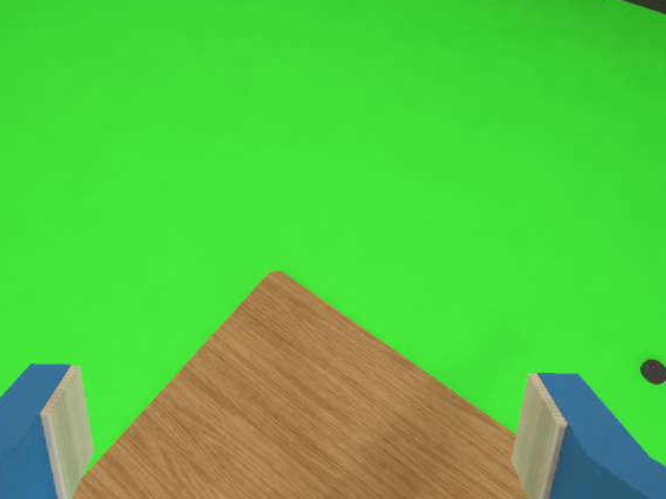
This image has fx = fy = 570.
### Based on this photo, what's the distance between the surface at column 510, row 380 and the key at column 660, row 376? [inches] Number only.
6.1

### Between the surface at column 280, row 353 and the surface at column 596, row 380, how far is it? [inches] Number only.
13.2

### From the viewpoint of this shot, is the key at column 660, row 376 under 50 inches away?
yep

### I need to know: is the surface at column 280, row 353 over 14 inches from the camera?
yep

### Please estimate how far the surface at column 172, row 414 lies from the surface at column 537, row 46. [inches] Number only.
28.9

